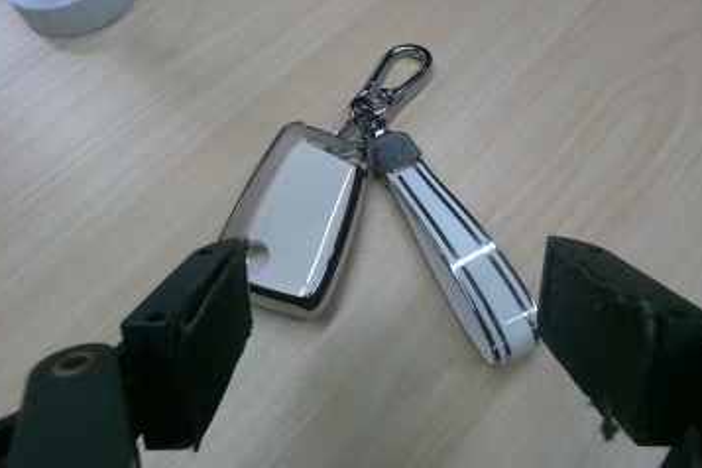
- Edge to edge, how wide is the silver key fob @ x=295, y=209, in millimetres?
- 41 mm
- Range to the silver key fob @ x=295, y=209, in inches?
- 5.8 in
